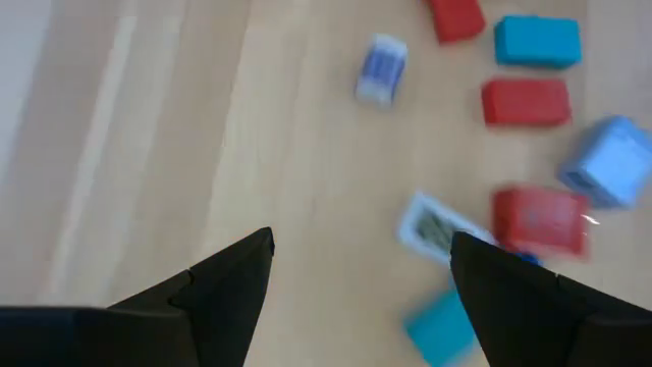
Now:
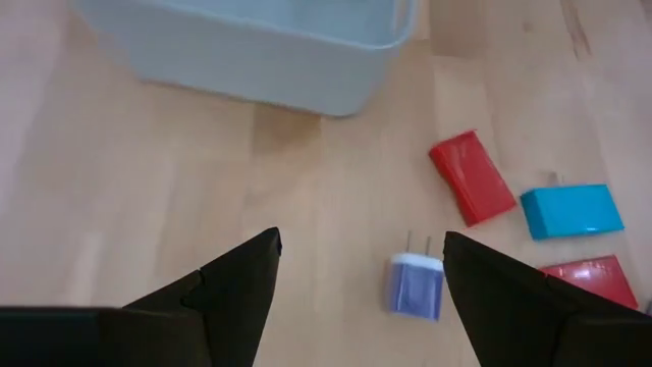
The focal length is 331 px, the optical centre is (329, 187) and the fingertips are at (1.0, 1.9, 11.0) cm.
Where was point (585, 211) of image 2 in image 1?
[550, 41]
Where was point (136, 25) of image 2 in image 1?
out of view
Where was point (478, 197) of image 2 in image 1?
[451, 14]
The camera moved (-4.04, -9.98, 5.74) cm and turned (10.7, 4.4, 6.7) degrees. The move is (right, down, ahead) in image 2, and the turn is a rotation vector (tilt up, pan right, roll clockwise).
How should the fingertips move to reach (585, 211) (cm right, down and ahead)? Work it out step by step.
Same point in image 1: (550, 41)
Lens distortion: small
With the camera's turn undone = (550, 41) rotated by (-10.7, -4.4, -6.7) degrees = (489, 94)
Parallax in y = 94 − 211 = -117 px
Pixels from centre = 94 − 187 = -93 px
Depth = (focal length × move down − pixels from centre × move ahead) / parallax = (331 × (-9.98) − (-93) × 5.74) / (-117) = (-3303.38 − (-533.82)) / (-117) = -2769.56 / (-117) = 23.7 cm
Right of the camera ≈ 18.6 cm
Down from the camera ≈ 1.8 cm
From the fingertips = (right, down, depth) − fingertips = (18.6, 1.8, 23.7) − (1.0, 1.9, 11.0) = (17.6, -0.1, 12.7) cm
Is that point where the fingertips would close? no
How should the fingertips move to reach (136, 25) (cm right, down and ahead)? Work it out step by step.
Same point in image 1: out of view, so can't triangulate
Depth by eye ≈ 17.8 cm
Right of the camera = (x − centre x) × depth / focal length = (136 − 329) × 17.8 / 331 = -10.4 cm
Down from the camera = (y − centre y) × depth / focal length = (25 − 187) × 17.8 / 331 = -8.7 cm
From the fingertips = (right, down, depth) − fingertips = (-10.4, -8.7, 17.8) − (1.0, 1.9, 11.0) = (-11.4, -10.6, 6.8) cm
Is that point where the fingertips would close? no
